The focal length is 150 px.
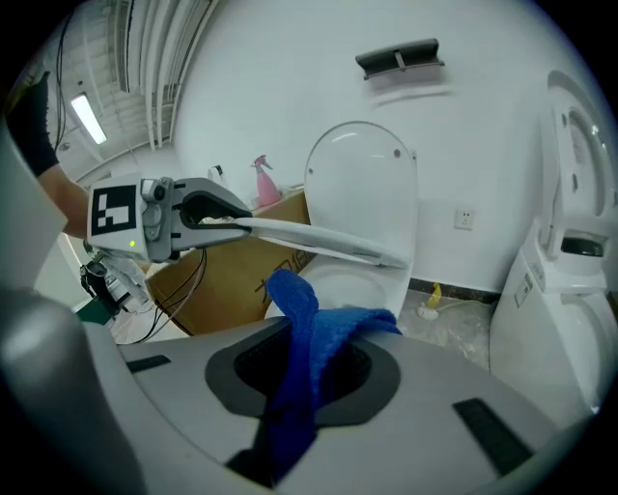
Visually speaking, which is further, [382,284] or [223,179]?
[223,179]

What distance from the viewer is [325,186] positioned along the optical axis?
463mm

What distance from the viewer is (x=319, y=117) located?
0.569 m

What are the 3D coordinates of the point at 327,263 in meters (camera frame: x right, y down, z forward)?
(0.069, 0.062, 0.520)

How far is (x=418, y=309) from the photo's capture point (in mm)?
621

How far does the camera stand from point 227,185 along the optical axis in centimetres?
145.4

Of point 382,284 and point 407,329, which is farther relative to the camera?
point 407,329

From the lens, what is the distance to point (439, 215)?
0.485 m

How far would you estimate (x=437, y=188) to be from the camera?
443 mm

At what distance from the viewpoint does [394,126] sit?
42.2 centimetres

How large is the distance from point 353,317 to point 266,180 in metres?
0.624

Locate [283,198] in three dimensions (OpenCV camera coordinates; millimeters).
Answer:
(-103, -193, 573)

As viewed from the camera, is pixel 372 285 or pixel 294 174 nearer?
pixel 372 285

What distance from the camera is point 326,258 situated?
54.2 cm

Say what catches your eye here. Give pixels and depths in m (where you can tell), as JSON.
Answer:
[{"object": "pink spray bottle", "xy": [260, 178], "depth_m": 0.566}, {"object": "cloth", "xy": [310, 338]}]

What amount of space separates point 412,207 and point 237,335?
16.28 inches

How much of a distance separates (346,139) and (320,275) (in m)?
0.428

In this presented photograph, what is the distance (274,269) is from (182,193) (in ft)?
1.272
